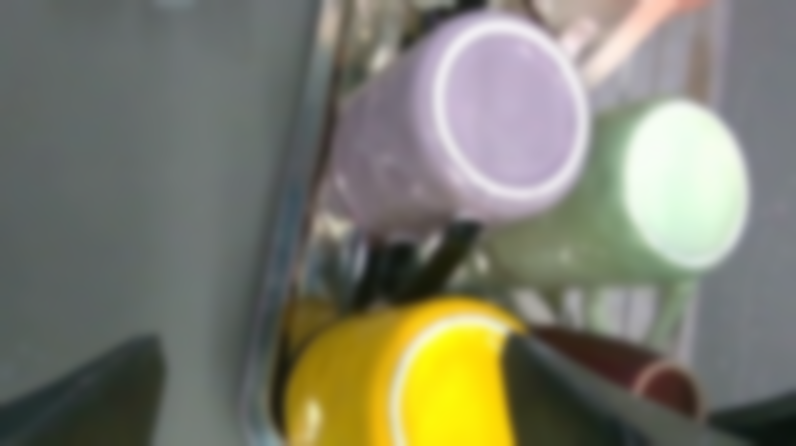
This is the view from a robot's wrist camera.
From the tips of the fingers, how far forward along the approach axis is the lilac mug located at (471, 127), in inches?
4.3
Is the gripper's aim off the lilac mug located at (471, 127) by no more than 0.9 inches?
no
